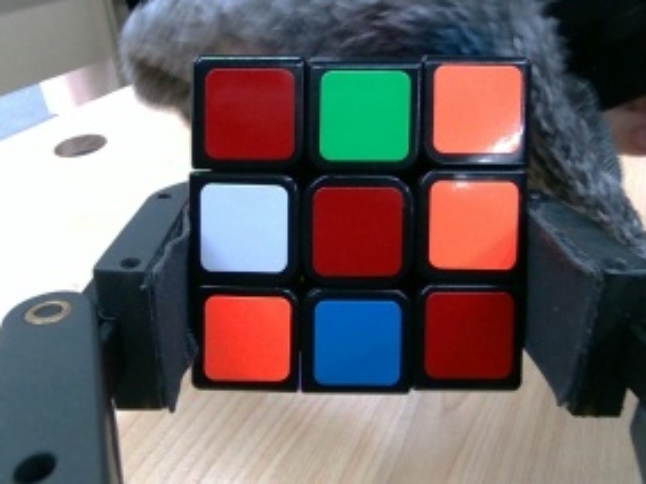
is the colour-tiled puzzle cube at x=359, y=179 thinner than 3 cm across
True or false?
false
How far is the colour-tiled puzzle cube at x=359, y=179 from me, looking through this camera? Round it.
About 0.09 m from the camera.
